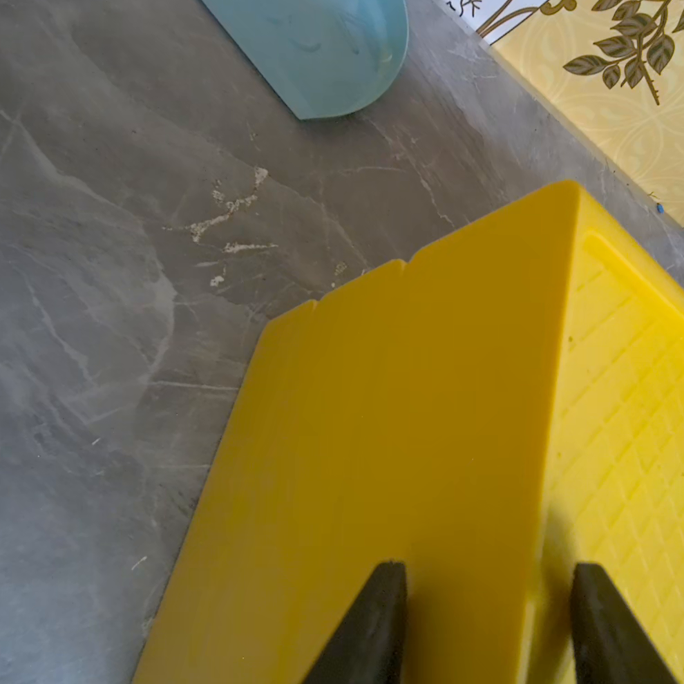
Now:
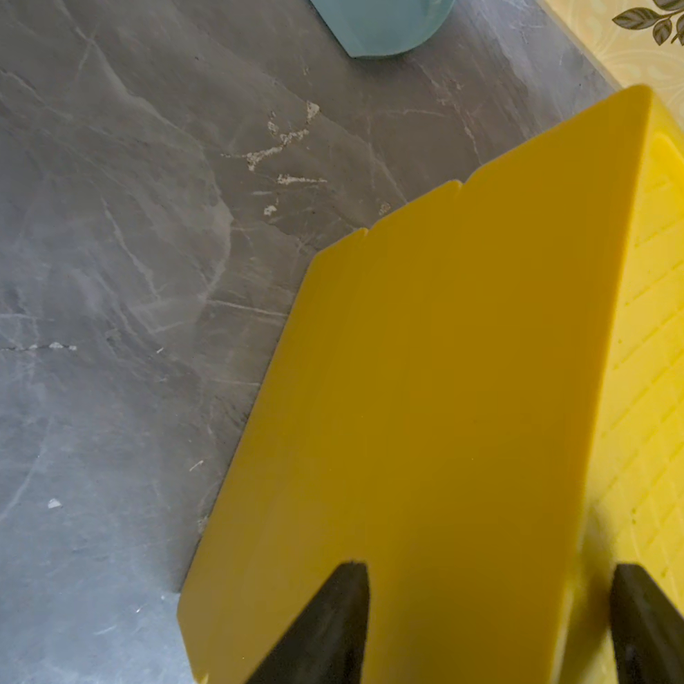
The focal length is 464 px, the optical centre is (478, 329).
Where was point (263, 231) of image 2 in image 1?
[210, 303]
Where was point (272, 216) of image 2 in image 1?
[219, 287]
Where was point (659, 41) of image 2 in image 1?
[609, 85]
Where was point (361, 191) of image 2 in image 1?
[315, 253]
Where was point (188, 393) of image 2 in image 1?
[129, 484]
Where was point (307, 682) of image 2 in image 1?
on the gripper
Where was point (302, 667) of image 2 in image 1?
on the gripper
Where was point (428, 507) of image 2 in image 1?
hidden
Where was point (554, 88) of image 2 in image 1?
[509, 135]
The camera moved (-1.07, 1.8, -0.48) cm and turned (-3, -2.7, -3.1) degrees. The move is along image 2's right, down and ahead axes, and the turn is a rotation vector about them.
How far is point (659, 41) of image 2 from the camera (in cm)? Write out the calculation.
In image 1: (609, 85)
Lens distortion: small, but non-square pixels can throw off triangulation
Depth by eye ≈ 46.7 cm
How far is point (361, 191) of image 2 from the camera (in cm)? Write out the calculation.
In image 1: (315, 253)
Lens distortion: small, but non-square pixels can throw off triangulation
Depth by eye ≈ 30.2 cm
